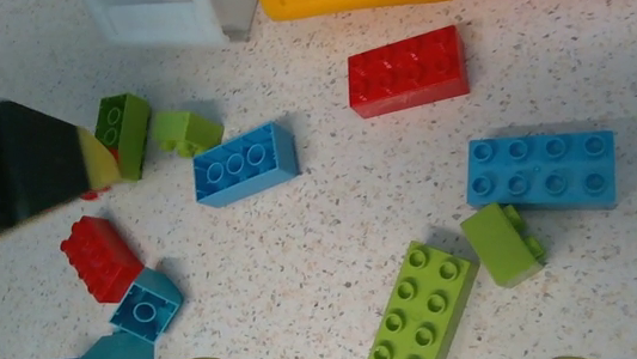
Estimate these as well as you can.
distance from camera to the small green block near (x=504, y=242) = 197 mm
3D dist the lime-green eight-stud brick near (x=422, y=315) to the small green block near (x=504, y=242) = 53 mm
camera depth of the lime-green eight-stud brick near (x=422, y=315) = 219 mm
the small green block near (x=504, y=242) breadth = 34 mm
